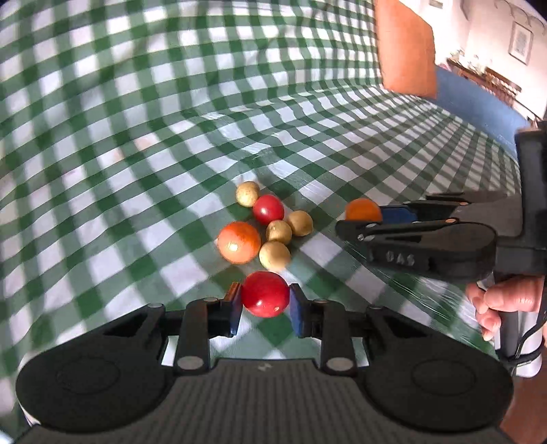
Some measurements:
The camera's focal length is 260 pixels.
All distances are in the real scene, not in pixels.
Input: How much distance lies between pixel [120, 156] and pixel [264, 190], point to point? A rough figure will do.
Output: Approximately 211 millimetres
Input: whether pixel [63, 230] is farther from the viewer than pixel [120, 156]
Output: Nope
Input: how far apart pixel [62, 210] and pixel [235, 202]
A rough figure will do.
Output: Approximately 216 millimetres
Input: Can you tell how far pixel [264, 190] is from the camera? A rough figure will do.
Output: Approximately 282 millimetres
